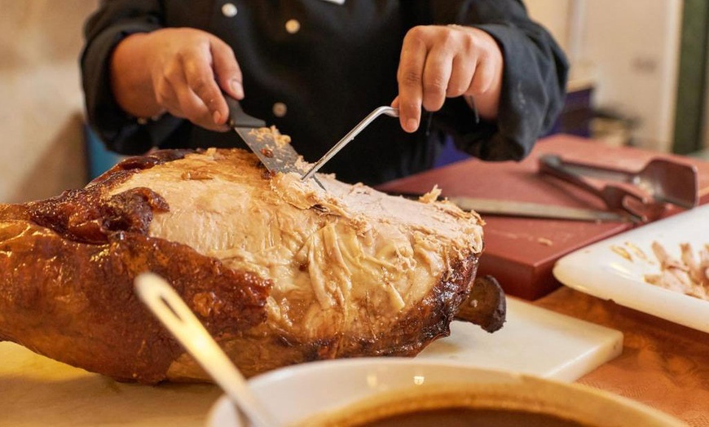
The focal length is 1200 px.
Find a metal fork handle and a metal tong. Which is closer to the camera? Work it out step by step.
Metal fork handle: pixel (350, 137), depth ≈ 107.4 cm
Metal tong: pixel (630, 185), depth ≈ 148.5 cm
Comparison: 107.4 < 148.5
Closer to the camera: metal fork handle
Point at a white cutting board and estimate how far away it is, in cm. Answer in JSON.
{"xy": [532, 343], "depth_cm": 107.5}
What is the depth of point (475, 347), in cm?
107.0
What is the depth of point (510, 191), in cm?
147.3
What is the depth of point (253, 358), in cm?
96.6
